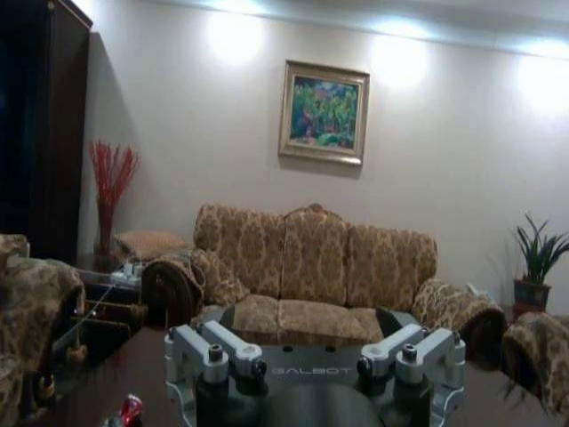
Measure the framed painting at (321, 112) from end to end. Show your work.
Physical size ≈ 78.1 cm
Edge pixels: (282, 108), (365, 117)
Size in pixels = √((365 - 282)² + (117 - 108)²) = 83 px
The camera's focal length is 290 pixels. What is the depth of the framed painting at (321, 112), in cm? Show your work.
Depth = focal length · physical size / size in pixels = 290 · 78.1 / 83 = 272.9 cm
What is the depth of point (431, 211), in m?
2.76
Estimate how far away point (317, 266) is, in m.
2.39
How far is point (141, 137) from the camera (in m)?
2.69
